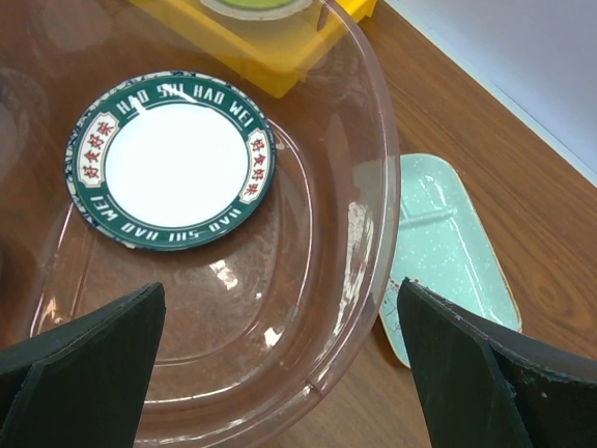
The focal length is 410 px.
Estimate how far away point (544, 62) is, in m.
0.47
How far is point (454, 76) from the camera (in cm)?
52.2
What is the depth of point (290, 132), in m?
0.47
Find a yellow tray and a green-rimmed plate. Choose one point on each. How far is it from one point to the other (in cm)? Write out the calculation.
Yellow tray: at (272, 53), depth: about 41.5 cm
Green-rimmed plate: at (170, 155), depth: about 42.9 cm
Gap in the image plane: about 14.7 cm
Depth gap = 42.9 - 41.5 = 1.4 cm
Distance = sqrt(gap in the image plane^2 + depth gap^2) = sqrt(14.7^2 + 1.4^2) = 14.8 cm
